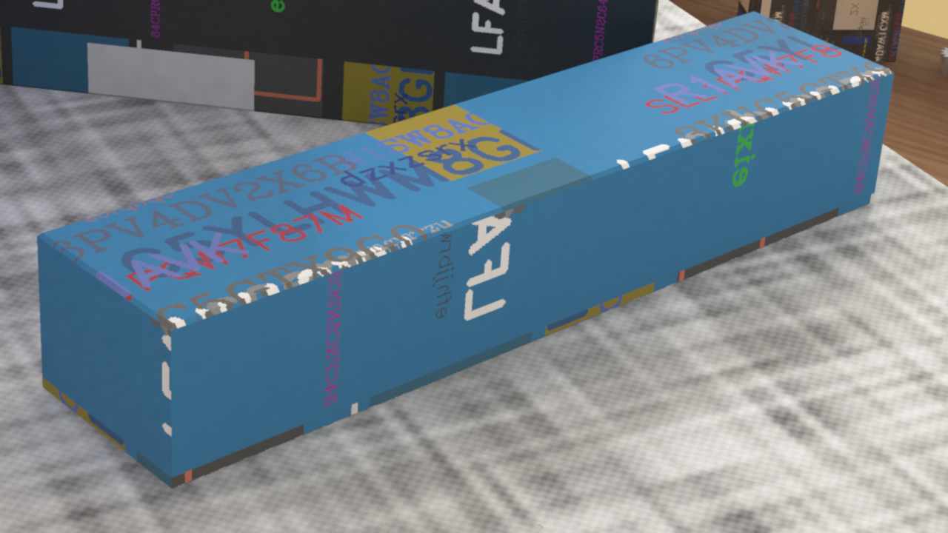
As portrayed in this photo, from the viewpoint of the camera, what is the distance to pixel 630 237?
484 mm

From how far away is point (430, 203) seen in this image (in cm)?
45.2

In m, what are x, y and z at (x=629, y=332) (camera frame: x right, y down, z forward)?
(0.034, 0.014, 0.483)

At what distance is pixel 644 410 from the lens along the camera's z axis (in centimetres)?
45.5

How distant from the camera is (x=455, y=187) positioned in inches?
18.06

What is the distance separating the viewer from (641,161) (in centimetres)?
47.7

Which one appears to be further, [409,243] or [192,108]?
[192,108]

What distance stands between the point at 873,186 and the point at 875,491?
12.7 cm

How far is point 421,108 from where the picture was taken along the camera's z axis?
22.21 inches

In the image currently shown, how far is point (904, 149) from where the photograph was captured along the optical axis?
1731mm

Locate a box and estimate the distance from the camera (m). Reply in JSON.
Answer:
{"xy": [446, 239], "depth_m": 0.444}

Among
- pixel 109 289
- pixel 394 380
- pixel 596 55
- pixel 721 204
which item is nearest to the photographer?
pixel 109 289

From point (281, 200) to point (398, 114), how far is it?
0.398ft

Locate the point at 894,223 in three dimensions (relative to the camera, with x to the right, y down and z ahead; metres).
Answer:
(0.101, -0.010, 0.537)

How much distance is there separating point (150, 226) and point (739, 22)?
179mm

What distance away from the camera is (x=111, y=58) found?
56.8 centimetres

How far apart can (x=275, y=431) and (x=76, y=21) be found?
174 mm
